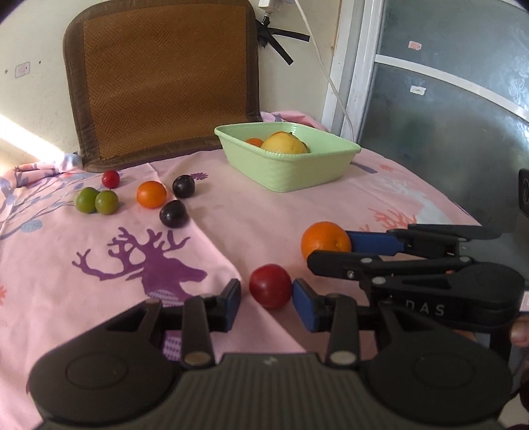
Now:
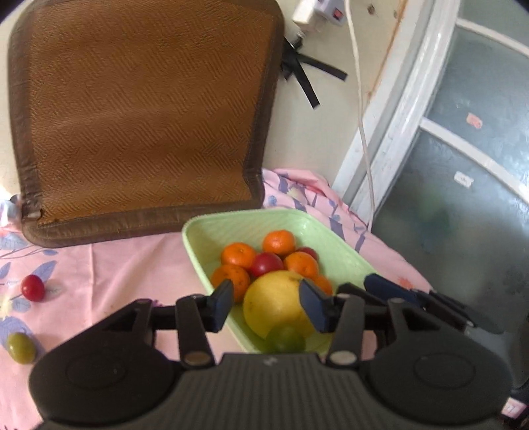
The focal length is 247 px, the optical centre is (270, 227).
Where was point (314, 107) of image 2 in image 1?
[289, 63]
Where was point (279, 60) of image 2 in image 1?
[256, 34]
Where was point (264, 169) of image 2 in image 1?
[262, 112]
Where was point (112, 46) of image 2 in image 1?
[144, 40]
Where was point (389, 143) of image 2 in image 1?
[355, 80]
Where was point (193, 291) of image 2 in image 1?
[226, 167]
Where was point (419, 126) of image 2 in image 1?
[374, 62]
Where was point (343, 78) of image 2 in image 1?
[307, 40]
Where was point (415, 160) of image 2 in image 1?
[378, 88]
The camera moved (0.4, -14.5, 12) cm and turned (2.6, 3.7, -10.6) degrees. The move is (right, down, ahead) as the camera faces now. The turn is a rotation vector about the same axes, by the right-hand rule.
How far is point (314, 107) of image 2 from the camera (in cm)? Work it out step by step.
Match in image 1: (289, 63)
Lens distortion: too large to triangulate
Depth ≈ 42.2 cm
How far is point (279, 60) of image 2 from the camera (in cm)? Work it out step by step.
Match in image 1: (256, 34)
Lens distortion: too large to triangulate
Depth ≈ 30.8 cm
